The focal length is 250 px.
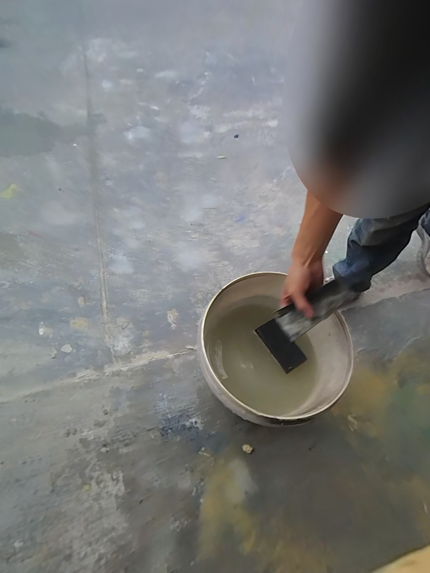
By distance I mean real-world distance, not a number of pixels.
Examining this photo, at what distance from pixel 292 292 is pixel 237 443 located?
1.678 ft

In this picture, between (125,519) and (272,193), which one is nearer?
(125,519)

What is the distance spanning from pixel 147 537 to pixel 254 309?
626 mm

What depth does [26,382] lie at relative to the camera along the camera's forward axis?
0.78m

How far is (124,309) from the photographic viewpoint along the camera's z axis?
92.6 cm

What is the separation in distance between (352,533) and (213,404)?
0.48m

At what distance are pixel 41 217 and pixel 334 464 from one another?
1.47 meters

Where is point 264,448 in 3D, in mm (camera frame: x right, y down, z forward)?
(142, 464, 703)

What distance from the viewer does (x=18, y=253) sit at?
1.03 m

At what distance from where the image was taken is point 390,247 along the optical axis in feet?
2.28

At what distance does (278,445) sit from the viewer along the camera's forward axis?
709mm

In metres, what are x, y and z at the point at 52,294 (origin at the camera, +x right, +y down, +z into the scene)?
(-0.619, 0.029, 0.937)

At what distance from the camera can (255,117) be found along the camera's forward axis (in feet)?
5.51

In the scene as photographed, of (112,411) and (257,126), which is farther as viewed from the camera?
(257,126)

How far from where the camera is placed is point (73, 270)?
98.9cm

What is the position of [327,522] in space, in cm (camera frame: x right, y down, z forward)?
(29.8, 62.5, 65.1)

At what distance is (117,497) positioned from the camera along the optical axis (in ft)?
2.11

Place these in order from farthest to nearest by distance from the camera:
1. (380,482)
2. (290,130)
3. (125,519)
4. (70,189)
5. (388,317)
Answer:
1. (290,130)
2. (70,189)
3. (388,317)
4. (380,482)
5. (125,519)

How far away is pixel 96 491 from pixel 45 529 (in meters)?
0.13

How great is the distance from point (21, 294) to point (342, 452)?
1220mm

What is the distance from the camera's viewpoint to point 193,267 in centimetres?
102.9

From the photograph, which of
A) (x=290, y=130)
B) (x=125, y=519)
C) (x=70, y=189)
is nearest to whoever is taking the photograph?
(x=125, y=519)

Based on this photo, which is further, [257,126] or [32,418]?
[257,126]
